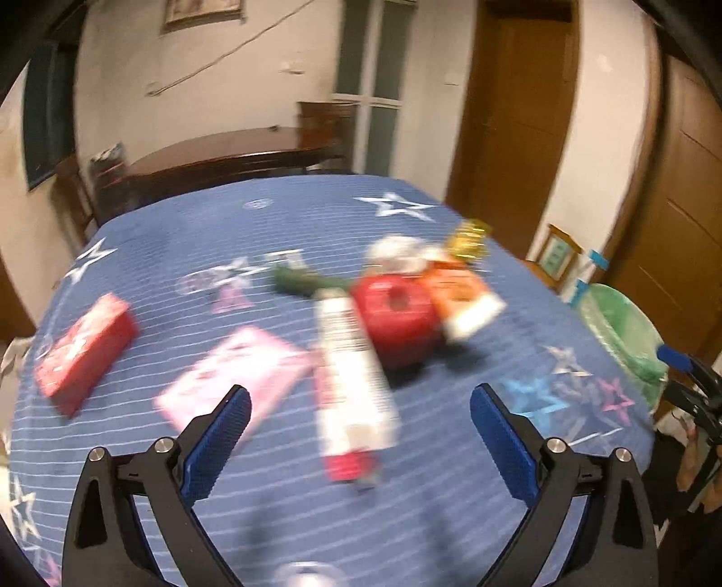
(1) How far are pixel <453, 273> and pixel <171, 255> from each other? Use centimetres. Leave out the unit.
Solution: 36
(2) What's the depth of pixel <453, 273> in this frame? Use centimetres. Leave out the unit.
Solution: 23
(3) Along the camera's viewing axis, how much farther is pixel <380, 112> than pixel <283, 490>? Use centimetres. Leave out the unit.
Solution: 177
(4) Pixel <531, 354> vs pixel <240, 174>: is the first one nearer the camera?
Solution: yes
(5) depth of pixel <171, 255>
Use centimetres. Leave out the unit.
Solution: 32
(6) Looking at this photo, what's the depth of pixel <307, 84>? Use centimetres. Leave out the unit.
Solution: 151
